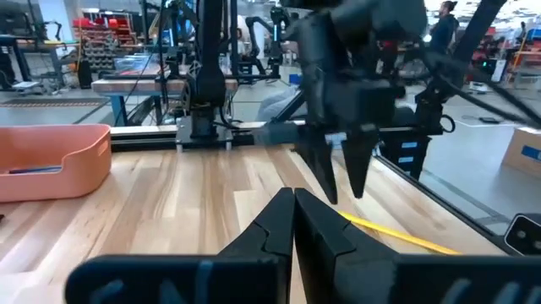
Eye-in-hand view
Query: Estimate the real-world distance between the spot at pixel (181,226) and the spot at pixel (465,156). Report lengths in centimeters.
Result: 323.5 centimeters
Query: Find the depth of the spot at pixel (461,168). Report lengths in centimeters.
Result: Depth: 255.4 centimeters.
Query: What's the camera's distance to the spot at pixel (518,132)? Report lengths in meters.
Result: Close to 2.433 meters.
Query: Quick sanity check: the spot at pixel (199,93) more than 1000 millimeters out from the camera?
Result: No
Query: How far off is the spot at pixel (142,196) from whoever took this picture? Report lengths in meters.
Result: The camera is 0.431 meters from the spot at pixel (142,196).
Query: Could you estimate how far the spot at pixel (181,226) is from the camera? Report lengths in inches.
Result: It's about 14.4 inches away.
